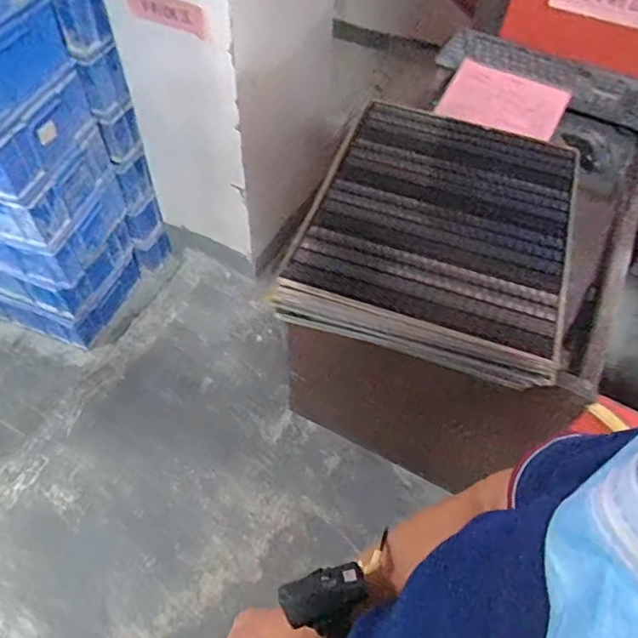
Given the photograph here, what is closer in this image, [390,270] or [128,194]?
[390,270]

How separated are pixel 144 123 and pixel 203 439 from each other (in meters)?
0.912

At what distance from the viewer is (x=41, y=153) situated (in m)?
1.281

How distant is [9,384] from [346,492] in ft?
3.773

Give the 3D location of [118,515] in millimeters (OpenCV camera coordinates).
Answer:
(-528, 519, 1412)

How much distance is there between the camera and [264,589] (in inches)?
52.33

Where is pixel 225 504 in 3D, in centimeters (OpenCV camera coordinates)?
(-25.1, 49.6, 143.1)

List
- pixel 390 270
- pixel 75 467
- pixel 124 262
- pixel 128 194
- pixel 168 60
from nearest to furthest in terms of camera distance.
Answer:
pixel 390 270 → pixel 168 60 → pixel 75 467 → pixel 128 194 → pixel 124 262

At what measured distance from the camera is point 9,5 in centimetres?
111.4

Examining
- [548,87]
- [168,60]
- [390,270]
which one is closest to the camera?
[390,270]

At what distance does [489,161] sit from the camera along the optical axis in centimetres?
83.5

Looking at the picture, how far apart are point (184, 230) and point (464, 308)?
135.9cm

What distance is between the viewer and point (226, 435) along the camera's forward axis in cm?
154.7

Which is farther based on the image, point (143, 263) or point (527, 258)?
point (143, 263)

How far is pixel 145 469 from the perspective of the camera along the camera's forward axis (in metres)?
1.490

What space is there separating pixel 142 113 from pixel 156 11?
320 millimetres

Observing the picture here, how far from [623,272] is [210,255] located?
1.357 meters

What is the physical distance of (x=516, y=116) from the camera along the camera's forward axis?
39.77 inches

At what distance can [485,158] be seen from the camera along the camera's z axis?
0.839 meters

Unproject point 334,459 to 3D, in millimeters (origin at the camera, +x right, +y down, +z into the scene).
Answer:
(45, 401, 1527)

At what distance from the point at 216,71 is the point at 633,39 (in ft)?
2.933

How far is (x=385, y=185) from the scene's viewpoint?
797mm

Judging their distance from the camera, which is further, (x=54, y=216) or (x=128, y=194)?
(x=128, y=194)
